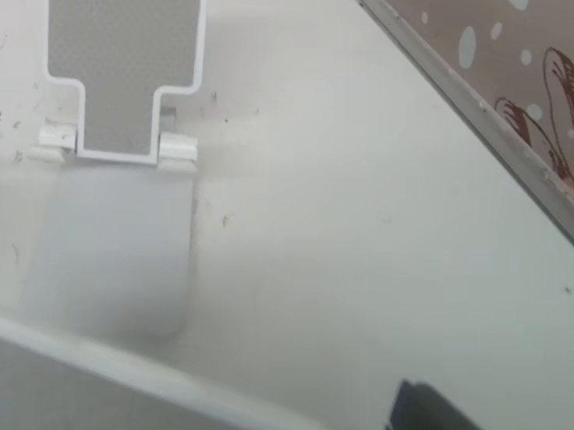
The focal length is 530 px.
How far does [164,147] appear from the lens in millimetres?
208

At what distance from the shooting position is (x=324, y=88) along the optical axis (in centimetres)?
33.3

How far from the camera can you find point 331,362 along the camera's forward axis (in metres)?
0.22

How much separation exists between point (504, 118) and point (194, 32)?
0.29 meters

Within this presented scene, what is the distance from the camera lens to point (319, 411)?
211 mm

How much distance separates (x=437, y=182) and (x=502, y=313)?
0.221 feet

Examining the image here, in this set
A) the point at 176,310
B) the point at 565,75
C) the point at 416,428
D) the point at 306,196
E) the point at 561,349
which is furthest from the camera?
the point at 565,75

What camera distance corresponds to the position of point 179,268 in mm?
230

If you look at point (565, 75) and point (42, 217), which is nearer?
point (42, 217)

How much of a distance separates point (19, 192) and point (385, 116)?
209mm

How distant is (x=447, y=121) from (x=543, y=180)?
7.3cm

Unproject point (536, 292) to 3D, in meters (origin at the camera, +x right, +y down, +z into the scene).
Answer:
(0.099, 0.027, 0.267)

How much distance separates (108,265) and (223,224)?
5.7 centimetres

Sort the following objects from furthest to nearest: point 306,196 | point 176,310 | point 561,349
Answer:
point 306,196, point 561,349, point 176,310

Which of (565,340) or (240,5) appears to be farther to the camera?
(240,5)

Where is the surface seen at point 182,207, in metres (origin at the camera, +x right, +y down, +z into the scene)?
(-0.050, -0.003, 0.251)

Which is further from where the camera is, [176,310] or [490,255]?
[490,255]

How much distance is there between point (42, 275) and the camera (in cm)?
21.1

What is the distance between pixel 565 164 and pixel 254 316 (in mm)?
251

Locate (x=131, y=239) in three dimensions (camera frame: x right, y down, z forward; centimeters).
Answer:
(-6.9, 1.1, 23.3)

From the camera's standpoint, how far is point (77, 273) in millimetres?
216

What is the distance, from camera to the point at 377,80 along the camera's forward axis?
34.8 centimetres

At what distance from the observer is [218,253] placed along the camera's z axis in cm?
24.2
